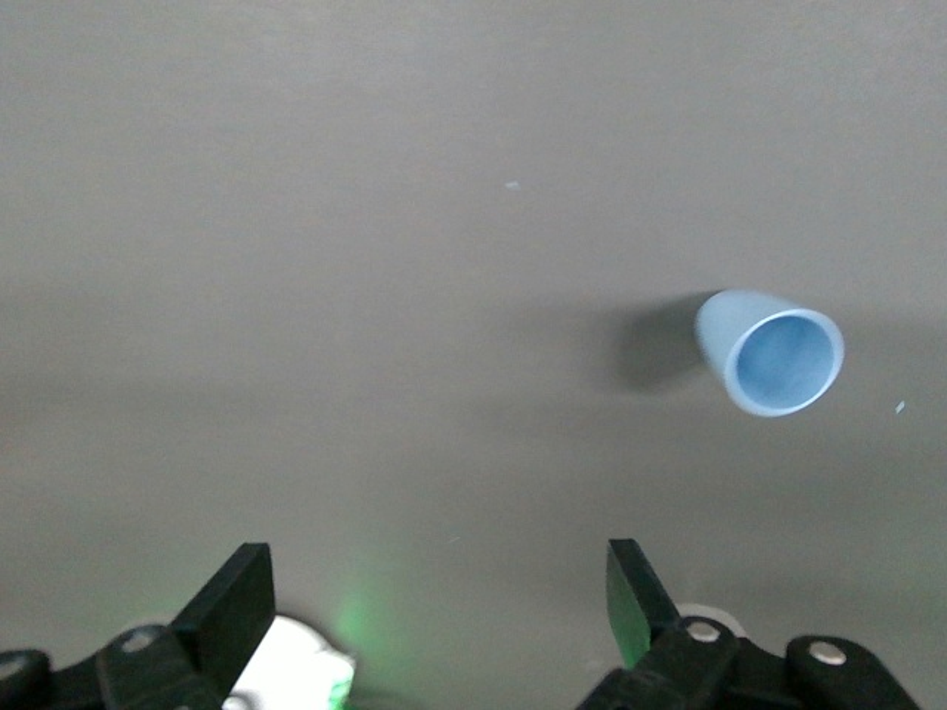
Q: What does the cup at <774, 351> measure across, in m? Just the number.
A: 0.106
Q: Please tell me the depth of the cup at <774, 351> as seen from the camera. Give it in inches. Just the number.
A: 18.2
